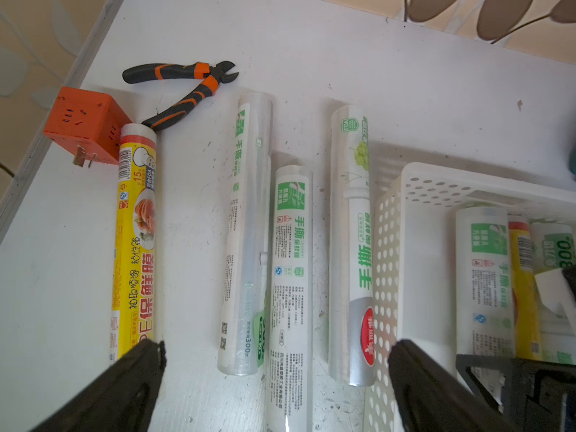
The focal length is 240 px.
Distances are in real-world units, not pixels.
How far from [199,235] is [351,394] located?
24.9cm

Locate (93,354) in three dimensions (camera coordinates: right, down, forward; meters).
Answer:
(-0.216, 0.144, 0.257)

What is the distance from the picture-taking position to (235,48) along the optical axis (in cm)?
37.3

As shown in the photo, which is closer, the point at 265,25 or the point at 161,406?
the point at 161,406

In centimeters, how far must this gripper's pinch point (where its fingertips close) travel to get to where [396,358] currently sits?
4.8

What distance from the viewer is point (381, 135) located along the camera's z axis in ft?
1.196

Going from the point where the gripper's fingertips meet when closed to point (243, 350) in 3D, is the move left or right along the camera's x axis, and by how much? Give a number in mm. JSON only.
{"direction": "left", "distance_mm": 39}

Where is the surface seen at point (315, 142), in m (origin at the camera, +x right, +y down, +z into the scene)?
(0.038, -0.100, 0.351)

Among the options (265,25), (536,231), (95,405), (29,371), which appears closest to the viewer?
(95,405)

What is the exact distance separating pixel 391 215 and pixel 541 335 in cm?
20.9

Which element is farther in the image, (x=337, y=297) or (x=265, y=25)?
(x=265, y=25)

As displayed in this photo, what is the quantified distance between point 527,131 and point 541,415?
0.380 meters

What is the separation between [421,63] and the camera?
0.405 m

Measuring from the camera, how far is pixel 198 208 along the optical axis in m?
0.308

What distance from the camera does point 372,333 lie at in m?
0.259

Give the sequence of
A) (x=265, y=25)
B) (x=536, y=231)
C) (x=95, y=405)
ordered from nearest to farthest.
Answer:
(x=95, y=405) < (x=536, y=231) < (x=265, y=25)

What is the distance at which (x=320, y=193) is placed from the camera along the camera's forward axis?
13.13 inches

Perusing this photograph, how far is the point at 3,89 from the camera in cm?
29.4

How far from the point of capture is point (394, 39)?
0.412m

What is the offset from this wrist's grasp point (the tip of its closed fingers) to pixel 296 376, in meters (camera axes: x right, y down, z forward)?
(0.012, 0.095, 0.140)

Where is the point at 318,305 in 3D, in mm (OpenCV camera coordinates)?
(36, 102, 299)

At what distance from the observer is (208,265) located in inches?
11.54

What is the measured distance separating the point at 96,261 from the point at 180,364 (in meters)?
0.152

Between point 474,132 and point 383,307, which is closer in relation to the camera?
point 383,307

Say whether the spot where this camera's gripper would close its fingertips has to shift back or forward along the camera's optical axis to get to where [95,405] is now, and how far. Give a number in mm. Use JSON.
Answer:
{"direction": "back", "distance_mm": 34}

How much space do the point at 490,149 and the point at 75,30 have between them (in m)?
0.676

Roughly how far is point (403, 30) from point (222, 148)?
36.6 centimetres
